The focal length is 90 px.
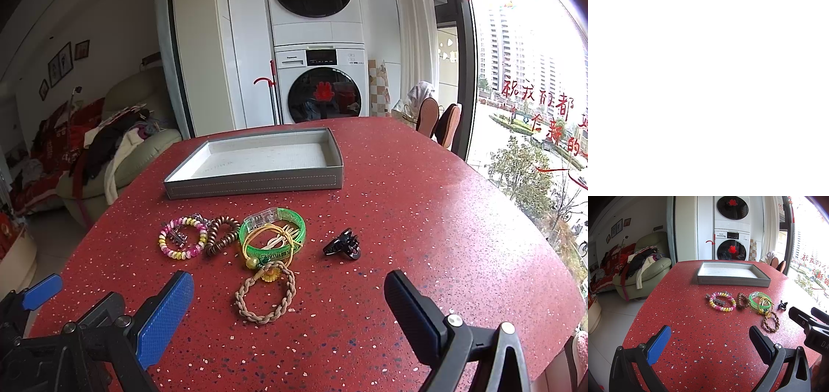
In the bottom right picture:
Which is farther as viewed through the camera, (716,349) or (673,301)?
(673,301)

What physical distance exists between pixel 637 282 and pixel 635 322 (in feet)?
3.179

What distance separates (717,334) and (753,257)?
65.74 inches

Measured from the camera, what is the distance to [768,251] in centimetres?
110.0

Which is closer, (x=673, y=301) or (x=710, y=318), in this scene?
(x=710, y=318)

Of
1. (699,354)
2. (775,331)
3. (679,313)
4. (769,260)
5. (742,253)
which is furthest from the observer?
(742,253)

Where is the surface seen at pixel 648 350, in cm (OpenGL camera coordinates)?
(-5.2, -4.4, -5.7)

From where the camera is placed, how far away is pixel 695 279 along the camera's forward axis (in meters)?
0.378

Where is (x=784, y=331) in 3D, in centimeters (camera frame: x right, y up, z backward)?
(18.2, -7.9, -16.0)

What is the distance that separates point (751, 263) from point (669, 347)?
71.1cm

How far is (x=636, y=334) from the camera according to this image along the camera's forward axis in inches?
6.24

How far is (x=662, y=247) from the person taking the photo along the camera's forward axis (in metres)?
1.210

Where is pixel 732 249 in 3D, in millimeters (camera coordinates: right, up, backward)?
(357, 785, -1293)

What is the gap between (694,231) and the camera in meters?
0.937

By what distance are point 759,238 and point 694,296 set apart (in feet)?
5.831

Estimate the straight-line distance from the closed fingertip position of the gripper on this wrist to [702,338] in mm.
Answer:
56

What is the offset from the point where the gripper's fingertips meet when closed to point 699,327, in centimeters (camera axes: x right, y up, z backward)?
(-2.0, -2.5, -5.8)

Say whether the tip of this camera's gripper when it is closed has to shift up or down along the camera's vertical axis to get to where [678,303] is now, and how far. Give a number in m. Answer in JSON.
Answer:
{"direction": "up", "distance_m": 0.022}

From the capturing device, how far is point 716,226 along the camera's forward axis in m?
1.099

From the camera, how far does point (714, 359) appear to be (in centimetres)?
13.1

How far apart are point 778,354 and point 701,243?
1573mm

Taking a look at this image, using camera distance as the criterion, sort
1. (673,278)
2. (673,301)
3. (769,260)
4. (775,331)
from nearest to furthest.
(775,331) → (673,301) → (673,278) → (769,260)

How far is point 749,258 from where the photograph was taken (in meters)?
1.428

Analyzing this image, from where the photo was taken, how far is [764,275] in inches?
14.28

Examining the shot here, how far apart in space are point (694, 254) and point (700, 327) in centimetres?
115.6

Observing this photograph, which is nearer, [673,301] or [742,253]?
[673,301]

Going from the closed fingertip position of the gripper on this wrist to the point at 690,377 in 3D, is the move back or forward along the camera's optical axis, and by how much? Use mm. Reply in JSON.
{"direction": "back", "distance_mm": 27}
